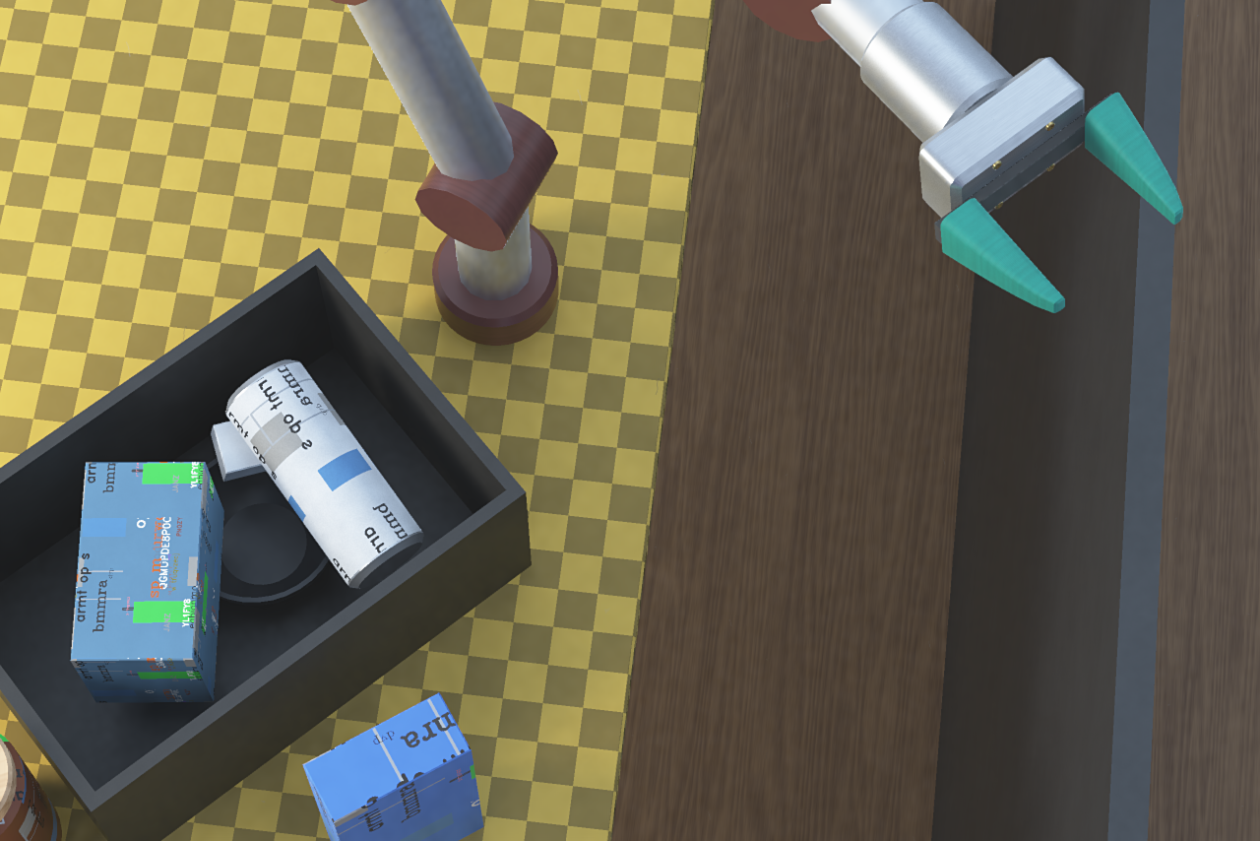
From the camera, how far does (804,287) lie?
2674 mm

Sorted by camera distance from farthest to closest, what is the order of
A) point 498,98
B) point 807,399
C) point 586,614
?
point 807,399 > point 498,98 > point 586,614

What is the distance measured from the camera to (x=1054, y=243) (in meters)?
1.974

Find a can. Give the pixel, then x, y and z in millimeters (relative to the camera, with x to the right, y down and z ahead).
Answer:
(324, 474), at (-176, 31, 1592)

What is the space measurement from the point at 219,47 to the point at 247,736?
499 millimetres

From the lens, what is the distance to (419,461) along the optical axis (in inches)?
67.56

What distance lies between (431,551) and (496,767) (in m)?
0.155

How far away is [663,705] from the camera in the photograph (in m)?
2.506

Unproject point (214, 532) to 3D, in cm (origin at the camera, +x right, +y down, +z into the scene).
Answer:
(-24.3, 6.5, 162.0)

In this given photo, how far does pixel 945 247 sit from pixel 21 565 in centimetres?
63.2

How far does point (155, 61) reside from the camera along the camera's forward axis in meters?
1.831

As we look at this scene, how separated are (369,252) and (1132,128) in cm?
57.9

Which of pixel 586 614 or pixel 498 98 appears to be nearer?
pixel 586 614

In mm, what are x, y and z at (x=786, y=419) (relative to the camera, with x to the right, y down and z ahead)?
(148, -1, 2619)

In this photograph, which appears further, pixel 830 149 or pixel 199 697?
pixel 830 149

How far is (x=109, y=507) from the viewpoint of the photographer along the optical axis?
1576mm

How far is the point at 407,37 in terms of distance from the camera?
4.860ft

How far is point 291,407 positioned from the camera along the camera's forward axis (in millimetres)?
1601
